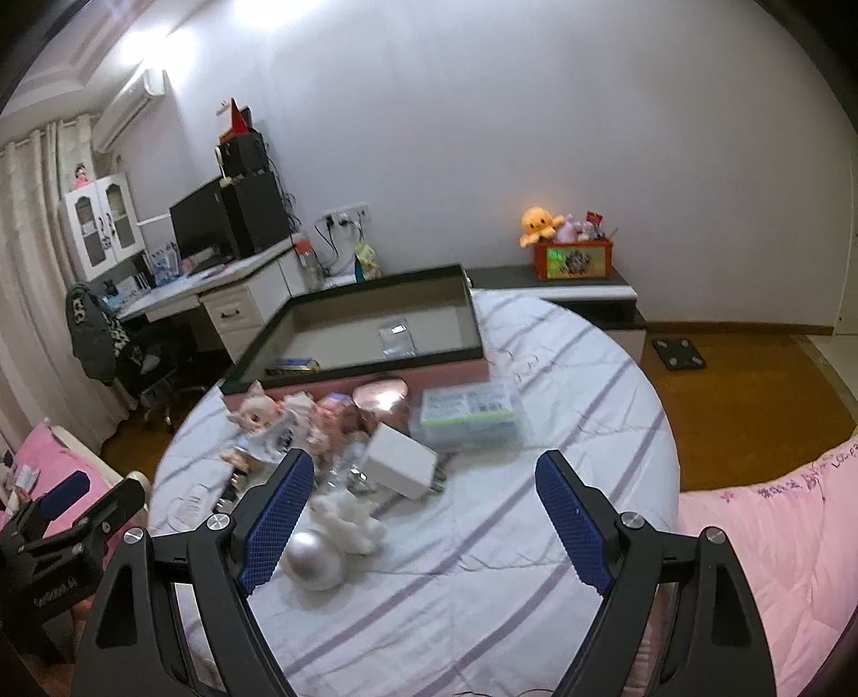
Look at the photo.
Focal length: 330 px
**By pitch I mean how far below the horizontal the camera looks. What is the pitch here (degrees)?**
31

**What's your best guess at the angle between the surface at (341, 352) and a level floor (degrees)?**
0

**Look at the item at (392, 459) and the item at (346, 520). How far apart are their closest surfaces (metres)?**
0.025

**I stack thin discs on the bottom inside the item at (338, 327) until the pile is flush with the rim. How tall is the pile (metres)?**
0.051

